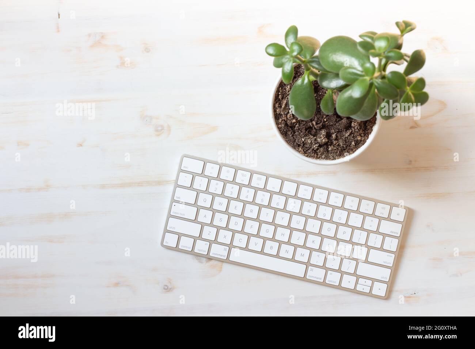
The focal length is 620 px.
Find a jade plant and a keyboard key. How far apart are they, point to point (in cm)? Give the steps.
Jade plant: at (351, 73), depth ~ 56.3 cm
Keyboard key: at (268, 263), depth ~ 75.4 cm
Difference in the image plane ~ 21.0 cm
Depth difference = 75.4 - 56.3 = 19.1 cm
Total distance = sqrt(difference in the image plane**2 + depth difference**2) = sqrt(21.0**2 + 19.1**2) = 28.4 cm
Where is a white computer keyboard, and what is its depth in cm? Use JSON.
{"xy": [285, 227], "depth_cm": 75.2}
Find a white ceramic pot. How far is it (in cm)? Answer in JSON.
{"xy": [316, 160], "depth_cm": 68.1}
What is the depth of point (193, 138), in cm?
76.6
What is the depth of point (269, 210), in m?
0.75
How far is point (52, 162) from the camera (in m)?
0.77
